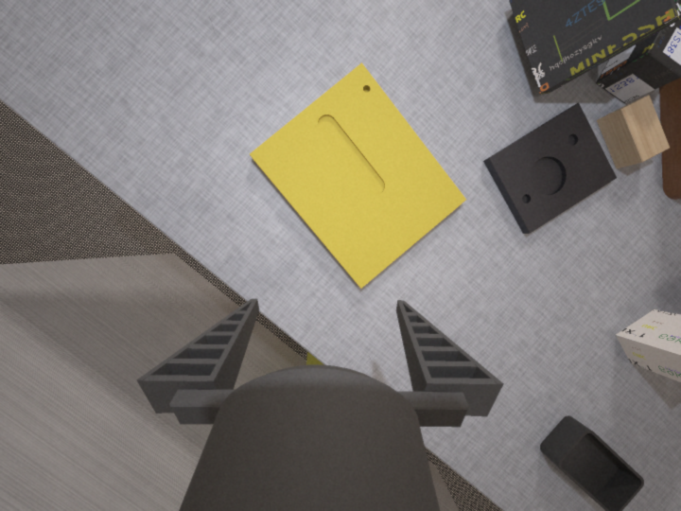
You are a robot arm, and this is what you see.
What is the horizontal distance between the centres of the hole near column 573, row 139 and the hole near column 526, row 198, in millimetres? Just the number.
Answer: 86
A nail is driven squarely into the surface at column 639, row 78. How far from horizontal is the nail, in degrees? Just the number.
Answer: 0
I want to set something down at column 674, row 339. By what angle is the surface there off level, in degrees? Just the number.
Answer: 90
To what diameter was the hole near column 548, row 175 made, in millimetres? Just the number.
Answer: 44
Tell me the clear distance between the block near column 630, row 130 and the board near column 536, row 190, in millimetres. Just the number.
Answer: 16
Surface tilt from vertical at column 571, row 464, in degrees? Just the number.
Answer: 90
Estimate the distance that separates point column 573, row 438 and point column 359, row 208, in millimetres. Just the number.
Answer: 361
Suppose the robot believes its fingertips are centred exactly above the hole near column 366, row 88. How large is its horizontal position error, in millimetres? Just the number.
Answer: 199
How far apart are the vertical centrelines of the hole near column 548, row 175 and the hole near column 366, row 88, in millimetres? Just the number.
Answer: 226
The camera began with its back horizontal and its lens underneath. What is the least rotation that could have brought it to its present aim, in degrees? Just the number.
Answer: 5
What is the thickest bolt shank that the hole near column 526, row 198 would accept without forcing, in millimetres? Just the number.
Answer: 11
